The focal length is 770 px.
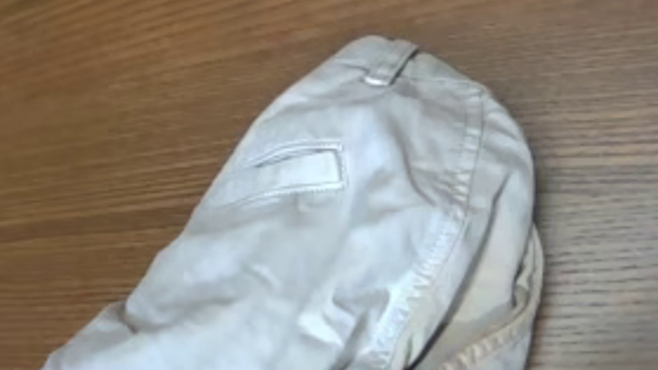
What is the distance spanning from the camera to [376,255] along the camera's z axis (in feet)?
1.047

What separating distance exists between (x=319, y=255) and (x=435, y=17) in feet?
0.503

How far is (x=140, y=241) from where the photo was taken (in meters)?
0.435

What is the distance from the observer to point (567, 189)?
0.364 meters

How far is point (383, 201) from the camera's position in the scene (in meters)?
0.322

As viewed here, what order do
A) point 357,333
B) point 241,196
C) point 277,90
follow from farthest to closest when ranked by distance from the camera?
1. point 277,90
2. point 241,196
3. point 357,333

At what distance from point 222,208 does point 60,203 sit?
152mm

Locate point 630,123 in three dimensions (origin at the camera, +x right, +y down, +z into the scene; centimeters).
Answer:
(14.2, -2.9, 36.0)

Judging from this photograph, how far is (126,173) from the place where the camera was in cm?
44.7

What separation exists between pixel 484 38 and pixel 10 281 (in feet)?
1.012

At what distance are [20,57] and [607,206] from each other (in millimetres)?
369

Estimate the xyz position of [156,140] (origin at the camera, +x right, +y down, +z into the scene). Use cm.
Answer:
(-10.0, -2.6, 44.5)

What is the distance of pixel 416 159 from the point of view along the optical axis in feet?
1.073

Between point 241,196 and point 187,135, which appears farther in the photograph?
point 187,135

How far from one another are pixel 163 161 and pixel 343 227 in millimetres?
155

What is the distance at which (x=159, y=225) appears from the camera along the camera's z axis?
433 mm

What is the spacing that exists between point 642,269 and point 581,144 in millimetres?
64

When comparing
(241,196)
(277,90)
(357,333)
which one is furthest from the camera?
(277,90)

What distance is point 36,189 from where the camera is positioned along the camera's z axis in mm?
466

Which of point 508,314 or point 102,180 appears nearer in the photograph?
point 508,314

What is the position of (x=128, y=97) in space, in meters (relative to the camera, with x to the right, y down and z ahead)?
(-0.121, -0.053, 0.458)

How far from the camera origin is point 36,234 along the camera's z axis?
0.459 metres
